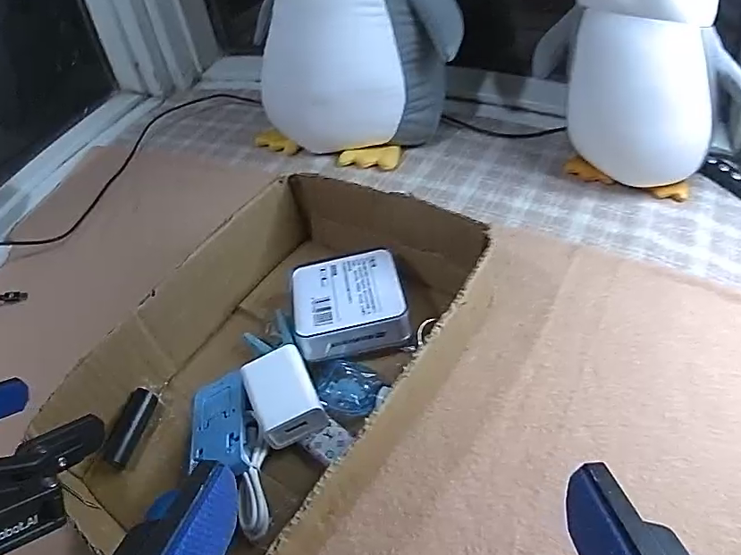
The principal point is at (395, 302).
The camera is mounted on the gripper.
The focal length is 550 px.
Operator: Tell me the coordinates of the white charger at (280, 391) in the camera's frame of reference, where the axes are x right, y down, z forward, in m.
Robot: [-0.063, 0.036, 0.287]
